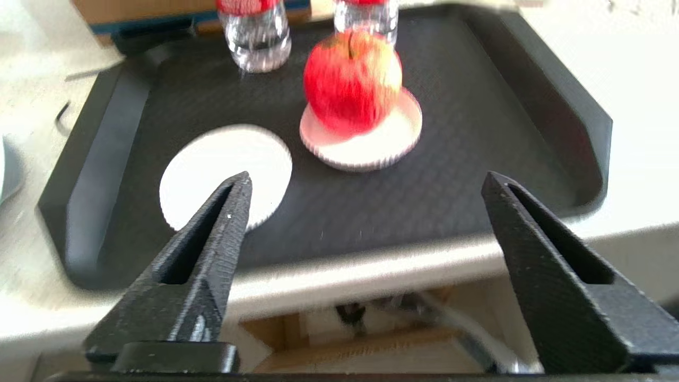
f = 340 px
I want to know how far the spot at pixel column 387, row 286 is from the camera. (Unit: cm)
Approx. 24.3 cm
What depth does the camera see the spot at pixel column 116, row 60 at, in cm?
Approx. 41.2 cm
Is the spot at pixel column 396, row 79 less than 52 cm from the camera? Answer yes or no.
Yes
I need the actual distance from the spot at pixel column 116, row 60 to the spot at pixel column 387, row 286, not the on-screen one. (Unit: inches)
Approx. 16.4 in
